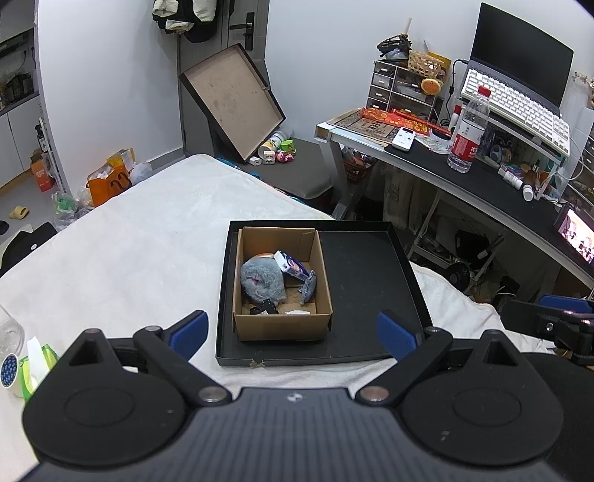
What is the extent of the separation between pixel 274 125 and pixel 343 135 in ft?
1.942

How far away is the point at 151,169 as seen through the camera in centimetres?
153.3

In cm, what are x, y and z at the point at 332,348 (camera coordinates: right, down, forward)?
(7.0, 18.3, 48.0)

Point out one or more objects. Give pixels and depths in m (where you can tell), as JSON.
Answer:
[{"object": "black tray", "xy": [367, 282], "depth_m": 0.595}, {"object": "desk", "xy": [482, 185], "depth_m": 0.536}, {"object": "box lid", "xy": [234, 100], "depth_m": 0.937}, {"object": "small blue-white packet", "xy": [293, 265], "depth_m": 0.525}, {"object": "cardboard box", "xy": [282, 326], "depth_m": 0.430}, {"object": "green pack", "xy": [33, 363]}]

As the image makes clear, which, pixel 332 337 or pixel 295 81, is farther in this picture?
pixel 295 81

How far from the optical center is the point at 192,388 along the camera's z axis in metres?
0.060

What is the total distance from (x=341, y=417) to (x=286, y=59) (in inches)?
52.59

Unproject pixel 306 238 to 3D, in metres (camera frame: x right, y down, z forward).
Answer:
(0.024, -0.020, 0.563)

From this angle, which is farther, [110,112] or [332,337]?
[110,112]

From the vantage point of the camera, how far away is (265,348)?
0.466 metres

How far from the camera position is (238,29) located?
1.065 meters

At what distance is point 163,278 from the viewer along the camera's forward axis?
551 millimetres

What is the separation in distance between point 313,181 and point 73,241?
2.611 ft

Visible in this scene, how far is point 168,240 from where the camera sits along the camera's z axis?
2.090 feet

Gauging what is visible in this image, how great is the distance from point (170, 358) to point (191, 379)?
13mm

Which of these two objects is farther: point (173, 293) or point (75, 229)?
point (75, 229)

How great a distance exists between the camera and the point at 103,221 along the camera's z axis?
666mm

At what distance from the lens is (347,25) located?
80.6cm
